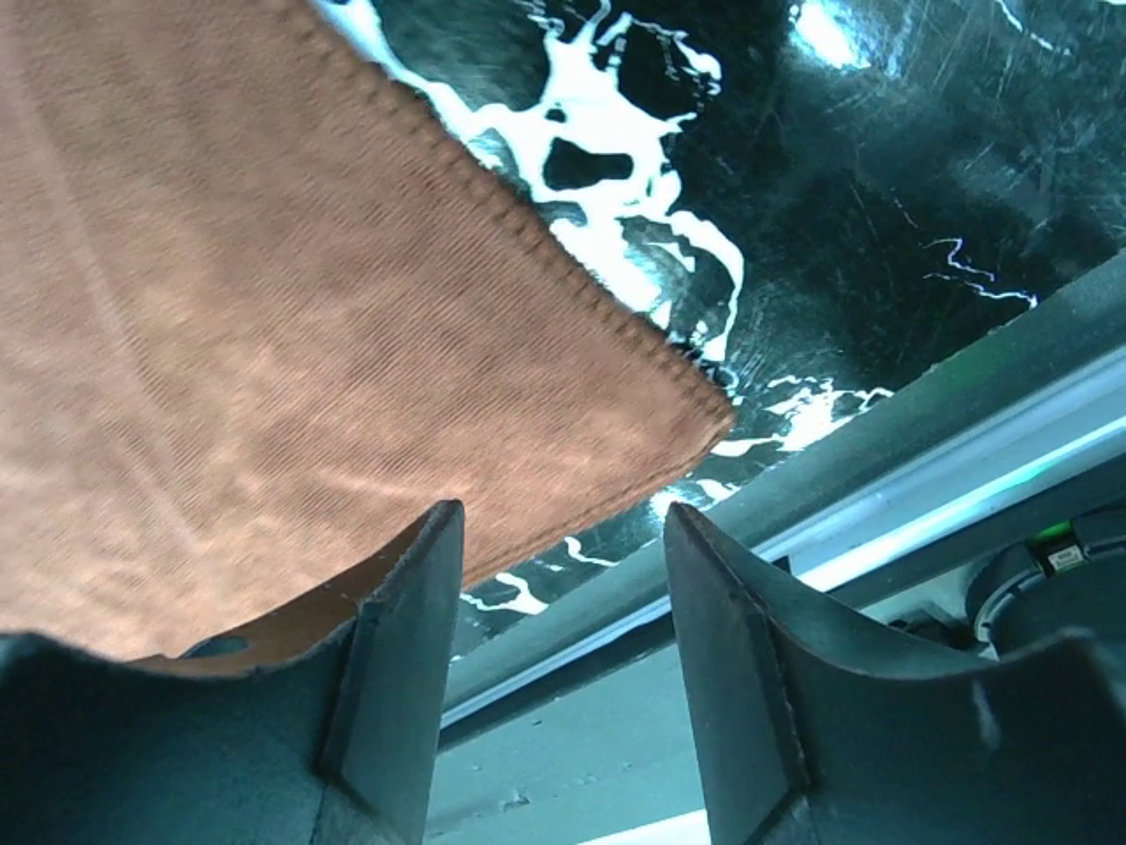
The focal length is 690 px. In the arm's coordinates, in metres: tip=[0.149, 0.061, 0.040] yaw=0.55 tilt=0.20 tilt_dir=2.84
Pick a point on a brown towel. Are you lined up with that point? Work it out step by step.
Brown towel: pixel (291, 326)
Going straight down, the gripper lands at: (580, 419)
Error right in the image ~ -0.070 m
Error up in the image ~ 0.024 m
Image right, in the arm's axes = (cos(yaw), sin(yaw)) = (cos(0.55), sin(0.55)) = (0.853, 0.523)
Image up, in the arm's axes = (-sin(yaw), cos(yaw)) = (-0.523, 0.853)
Move = error right * image right + error up * image up = -0.070 * (0.853, 0.523) + 0.024 * (-0.523, 0.853) = (-0.072, -0.016) m
New position = tip + move = (0.149, 0.061) + (-0.072, -0.016) = (0.077, 0.045) m
Length of the move = sqrt((-0.072)**2 + (-0.016)**2) = 0.074 m
Lined up (within 0.02 m)? 0.074 >= 0.02, so no
